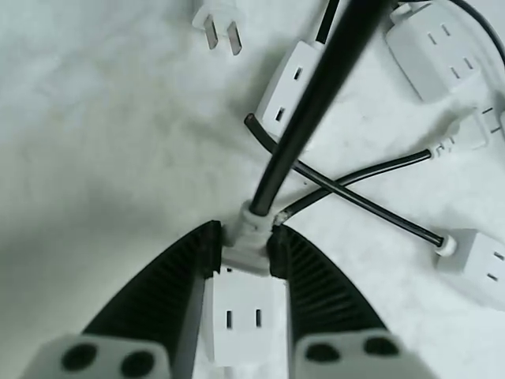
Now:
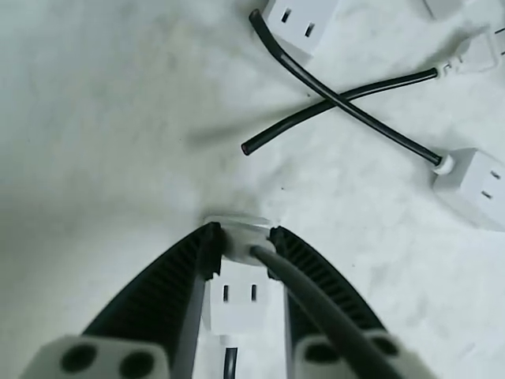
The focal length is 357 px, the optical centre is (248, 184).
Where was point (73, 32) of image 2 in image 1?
[74, 137]
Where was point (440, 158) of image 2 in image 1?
[442, 239]
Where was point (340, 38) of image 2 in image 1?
[333, 126]
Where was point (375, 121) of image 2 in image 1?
[373, 206]
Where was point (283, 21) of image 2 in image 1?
[277, 120]
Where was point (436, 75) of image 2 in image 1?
[430, 156]
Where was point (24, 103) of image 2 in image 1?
[23, 210]
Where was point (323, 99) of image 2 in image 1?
[319, 186]
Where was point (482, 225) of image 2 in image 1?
[490, 305]
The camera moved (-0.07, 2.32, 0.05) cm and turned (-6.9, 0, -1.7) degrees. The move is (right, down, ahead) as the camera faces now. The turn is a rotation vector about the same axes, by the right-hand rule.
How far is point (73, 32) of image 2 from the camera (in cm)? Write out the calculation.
Match in image 1: (74, 137)
Lens distortion: small
Without the rotation = (74, 137) rotated by (6.9, 0, 1.7) degrees = (72, 87)
Parallax in y = 87 - 32 = 55 px
Pixels from centre = 87 - 184 = -97 px
Depth = (focal length * move down - pixels from centre * move ahead) / parallax = (357 * 2.32 - (-97) * 0.05) / 55 = (828.24 - (-4.85)) / 55 = 833.09 / 55 = 15.1 cm
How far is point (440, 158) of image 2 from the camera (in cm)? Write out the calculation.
Match in image 1: (442, 239)
Lens distortion: small
Without the rotation = (442, 239) rotated by (6.9, 0, 1.7) degrees = (439, 201)
Parallax in y = 201 - 158 = 43 px
Pixels from centre = 201 - 184 = 17 px
Depth = (focal length * move down - pixels from centre * move ahead) / parallax = (357 * 2.32 - 17 * 0.05) / 43 = (828.24 - 0.85) / 43 = 827.39 / 43 = 19.2 cm
